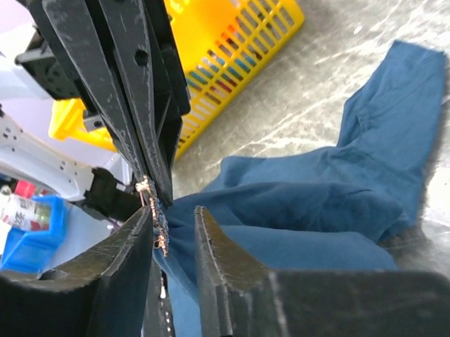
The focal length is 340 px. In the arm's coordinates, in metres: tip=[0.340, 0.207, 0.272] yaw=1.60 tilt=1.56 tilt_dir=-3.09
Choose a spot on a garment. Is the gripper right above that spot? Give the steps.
Garment: at (315, 210)
Where the gripper would land: (397, 319)
Offset right in the picture ≈ -0.006 m
Offset up in the picture ≈ 0.073 m
Picture right, in the arm's axes = (cos(yaw), sin(yaw)) = (cos(1.60), sin(1.60)) = (-0.029, 1.000)
Picture up, in the arm's axes = (-sin(yaw), cos(yaw)) = (-1.000, -0.029)
Move = offset right * picture right + offset up * picture up = -0.006 * (-0.029, 1.000) + 0.073 * (-1.000, -0.029) = (-0.073, -0.008) m
New position = tip + move = (0.340, 0.207) + (-0.073, -0.008) = (0.267, 0.199) m
Length of the move = sqrt((-0.073)^2 + (-0.008)^2) = 0.073 m
Lined up (within 0.02 m)? 0.073 >= 0.02, so no
